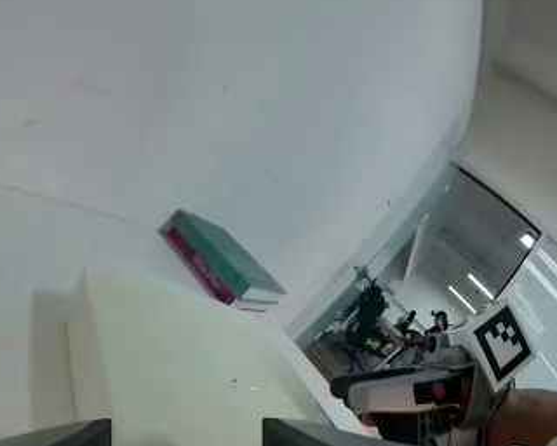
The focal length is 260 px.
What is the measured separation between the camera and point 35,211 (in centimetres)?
27.9

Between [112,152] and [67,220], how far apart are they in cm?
13.9

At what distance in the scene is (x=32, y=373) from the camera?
0.112 m

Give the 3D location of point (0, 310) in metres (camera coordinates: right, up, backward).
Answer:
(-0.225, -0.060, -0.129)

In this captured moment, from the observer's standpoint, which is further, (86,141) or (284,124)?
(284,124)

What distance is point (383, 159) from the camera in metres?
1.201

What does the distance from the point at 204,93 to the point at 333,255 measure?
1.177 meters

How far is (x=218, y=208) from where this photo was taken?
2.132 ft

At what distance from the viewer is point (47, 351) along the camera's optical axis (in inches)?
5.44

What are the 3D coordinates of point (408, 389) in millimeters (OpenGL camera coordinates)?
(120, -132, -198)

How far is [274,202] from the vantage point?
31.74 inches

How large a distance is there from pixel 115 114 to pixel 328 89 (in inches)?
20.65

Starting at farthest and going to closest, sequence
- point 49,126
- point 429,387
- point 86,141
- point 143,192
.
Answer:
1. point 143,192
2. point 86,141
3. point 49,126
4. point 429,387

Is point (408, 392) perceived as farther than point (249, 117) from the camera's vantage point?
No

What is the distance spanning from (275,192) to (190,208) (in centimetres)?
28.1

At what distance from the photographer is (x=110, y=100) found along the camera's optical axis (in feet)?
1.137

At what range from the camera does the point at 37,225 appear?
10.18 inches

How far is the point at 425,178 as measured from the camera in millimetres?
1836

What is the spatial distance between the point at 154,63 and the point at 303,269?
109.2 cm

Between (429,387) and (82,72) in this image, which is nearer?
(429,387)

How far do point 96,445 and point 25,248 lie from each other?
288 millimetres

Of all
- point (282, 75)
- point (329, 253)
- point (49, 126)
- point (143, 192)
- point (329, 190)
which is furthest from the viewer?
point (329, 253)

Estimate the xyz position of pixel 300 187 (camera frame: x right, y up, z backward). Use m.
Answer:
(0.068, 0.111, -0.859)
